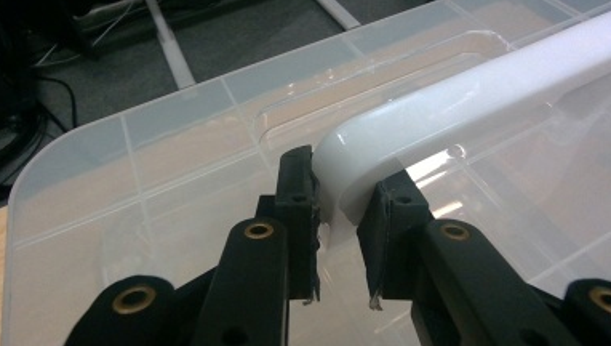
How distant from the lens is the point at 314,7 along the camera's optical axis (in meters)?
1.61

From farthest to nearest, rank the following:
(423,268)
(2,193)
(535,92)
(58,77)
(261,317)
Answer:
(58,77), (2,193), (535,92), (423,268), (261,317)

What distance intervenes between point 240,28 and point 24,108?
892mm

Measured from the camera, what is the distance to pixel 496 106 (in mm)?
97

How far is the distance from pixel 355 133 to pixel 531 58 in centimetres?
6.4

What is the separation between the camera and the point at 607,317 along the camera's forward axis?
55mm

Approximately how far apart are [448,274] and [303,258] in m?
0.03

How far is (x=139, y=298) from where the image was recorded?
62 mm

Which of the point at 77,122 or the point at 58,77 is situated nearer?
the point at 77,122

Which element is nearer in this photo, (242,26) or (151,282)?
(151,282)

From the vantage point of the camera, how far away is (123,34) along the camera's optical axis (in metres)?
1.56

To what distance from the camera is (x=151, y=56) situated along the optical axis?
4.777 ft

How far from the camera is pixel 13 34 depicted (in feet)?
4.50

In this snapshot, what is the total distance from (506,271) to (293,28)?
1.61 metres

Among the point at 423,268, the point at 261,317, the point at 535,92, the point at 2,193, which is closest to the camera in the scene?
the point at 261,317

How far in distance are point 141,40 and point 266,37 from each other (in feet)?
1.86

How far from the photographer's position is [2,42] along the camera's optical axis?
126.7cm

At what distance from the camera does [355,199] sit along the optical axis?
0.09 m

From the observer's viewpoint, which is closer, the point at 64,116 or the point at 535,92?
the point at 535,92

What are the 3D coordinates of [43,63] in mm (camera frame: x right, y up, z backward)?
(-1133, 475, -1467)

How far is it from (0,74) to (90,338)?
4.955 feet

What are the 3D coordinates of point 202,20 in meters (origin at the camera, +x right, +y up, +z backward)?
(-0.485, 0.718, -1.602)

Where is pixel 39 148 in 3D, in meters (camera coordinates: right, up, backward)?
(-0.928, 0.087, -1.186)
